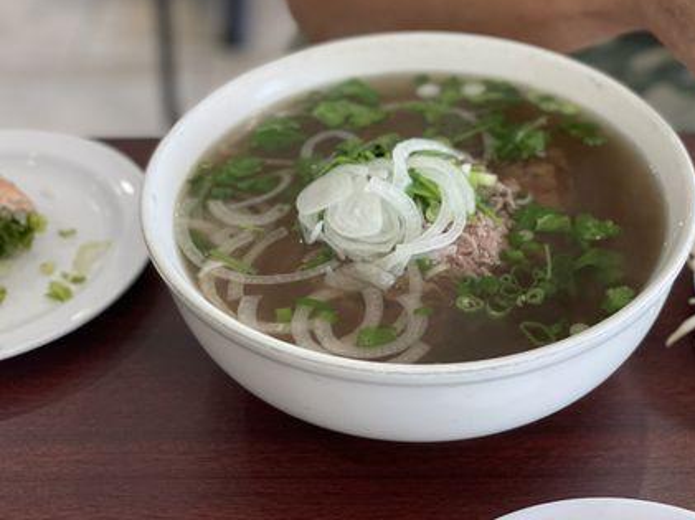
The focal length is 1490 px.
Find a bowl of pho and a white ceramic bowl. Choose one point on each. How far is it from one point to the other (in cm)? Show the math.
Bowl of pho: pixel (420, 231), depth ≈ 62.1 cm
White ceramic bowl: pixel (420, 385), depth ≈ 54.1 cm
Gap in the image plane ≈ 5.3 cm
Depth gap = 62.1 - 54.1 = 8.0 cm
Total distance = √(gap in the image plane² + depth gap²) = √(5.3² + 8.0²) = 9.6 cm
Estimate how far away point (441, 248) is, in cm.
61.8
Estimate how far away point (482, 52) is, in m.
0.735
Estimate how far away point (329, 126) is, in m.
0.718
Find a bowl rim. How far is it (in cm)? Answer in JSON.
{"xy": [458, 368], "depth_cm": 53.9}
